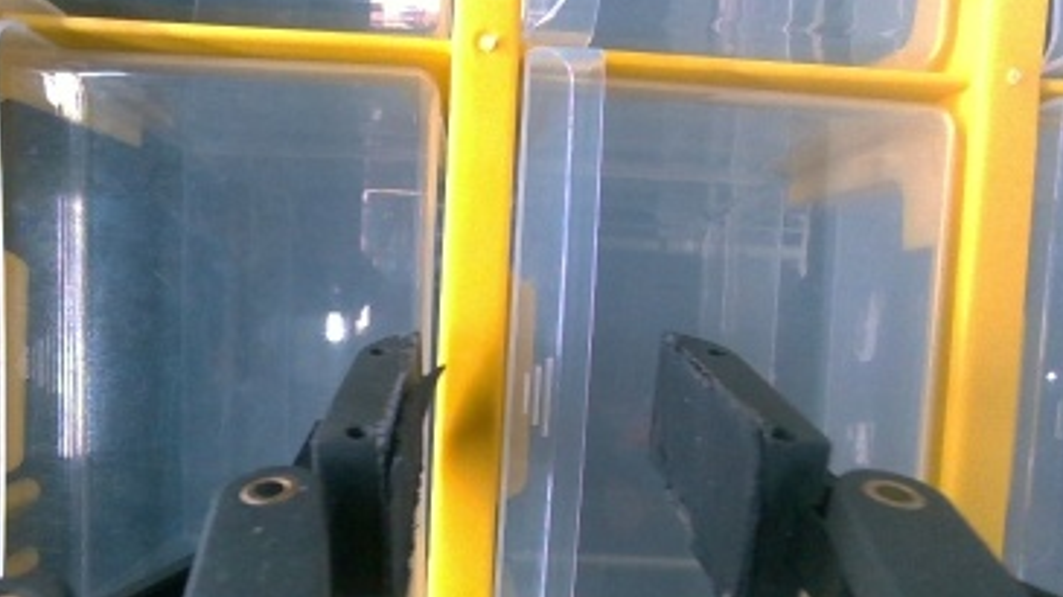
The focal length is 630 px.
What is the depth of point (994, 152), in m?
0.11
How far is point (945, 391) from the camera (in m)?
0.12
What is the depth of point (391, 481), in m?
0.07
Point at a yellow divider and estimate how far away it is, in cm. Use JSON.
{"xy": [470, 356], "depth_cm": 11.3}
